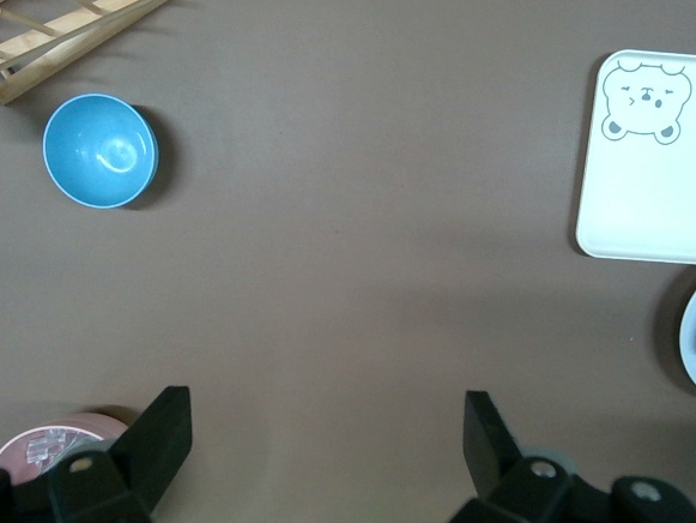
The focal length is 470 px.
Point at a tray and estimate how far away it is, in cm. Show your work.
Position in the image: (659, 190)
Opposite edges: (655, 261), (669, 53)
Size in pixels = sqrt((669 - 655)^2 + (261 - 53)^2) = 208 px
True size ≈ 27.2 cm
Depth = focal length * true size / size in pixels = 470 * 27.2 / 208 = 61.5 cm
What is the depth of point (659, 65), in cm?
59.3
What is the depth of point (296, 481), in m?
0.67
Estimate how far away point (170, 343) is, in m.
0.64
